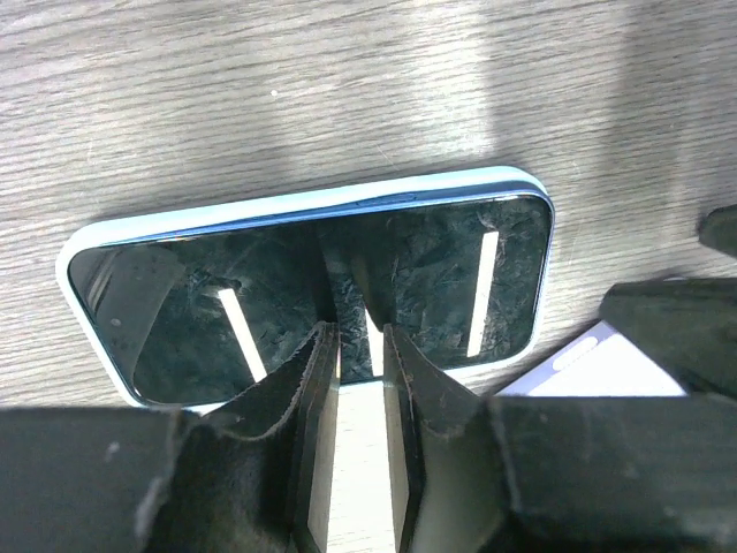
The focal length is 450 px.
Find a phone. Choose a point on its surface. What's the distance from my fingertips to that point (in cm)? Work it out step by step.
Where the fingertips would meet: at (359, 334), depth ≈ 14.9 cm
Phone: at (196, 300), depth ≈ 14.3 cm
Ahead = object depth − fingertip depth = 14.3 − 14.9 = -0.6 cm
Right of the fingertips ≈ -5.1 cm
Down from the fingertips ≈ -1.2 cm
Distance = √(ahead² + right² + down²) = √((-0.6)² + (-5.1)² + (-1.2)²) = 5.3 cm
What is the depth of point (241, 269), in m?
0.139
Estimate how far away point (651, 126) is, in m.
0.145
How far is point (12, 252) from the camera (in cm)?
14.0
